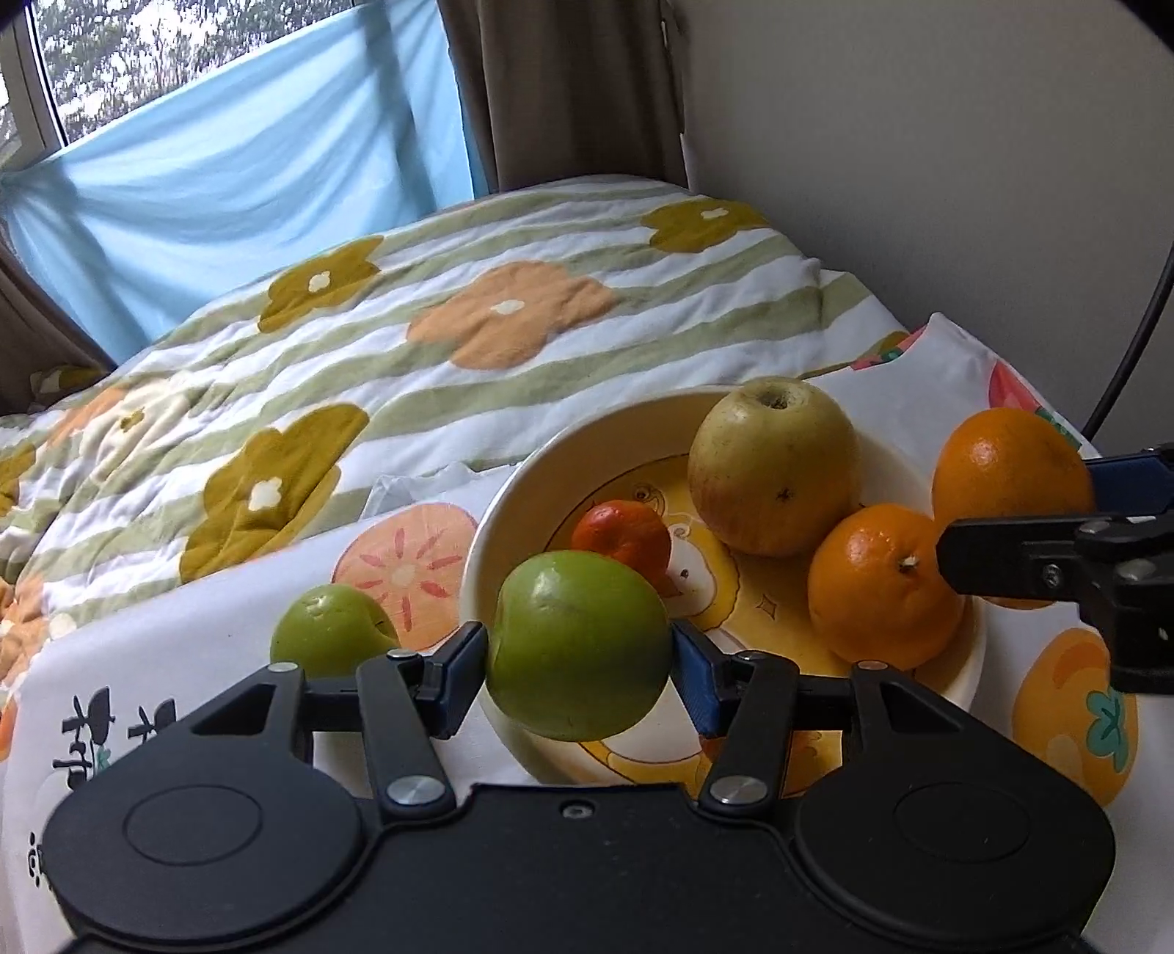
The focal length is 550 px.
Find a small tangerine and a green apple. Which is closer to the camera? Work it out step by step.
Small tangerine: at (621, 535), depth ≈ 20.3 cm
Green apple: at (577, 646), depth ≈ 12.3 cm
Comparison: 12.3 < 20.3
Answer: green apple
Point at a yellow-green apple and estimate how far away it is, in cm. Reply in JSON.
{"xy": [775, 461], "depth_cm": 18.7}
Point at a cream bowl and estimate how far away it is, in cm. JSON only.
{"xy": [538, 504], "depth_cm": 23.6}
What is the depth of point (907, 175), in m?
0.62
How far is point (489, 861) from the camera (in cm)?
5.1
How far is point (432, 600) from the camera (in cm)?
23.9
